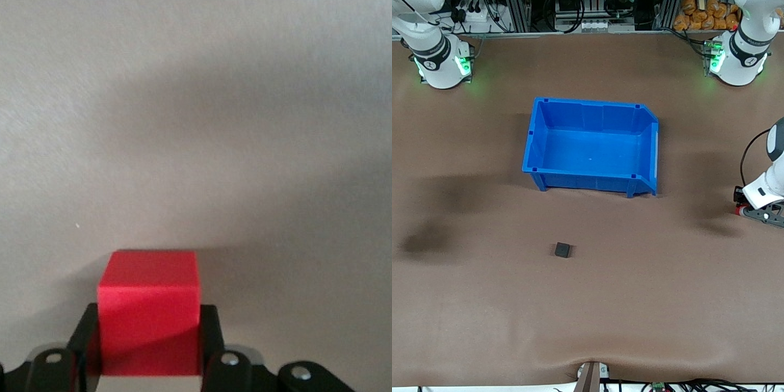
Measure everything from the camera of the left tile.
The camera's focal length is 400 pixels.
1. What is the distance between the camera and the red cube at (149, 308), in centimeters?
about 14.0 centimeters
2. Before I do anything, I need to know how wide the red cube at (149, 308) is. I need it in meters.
about 0.035 meters
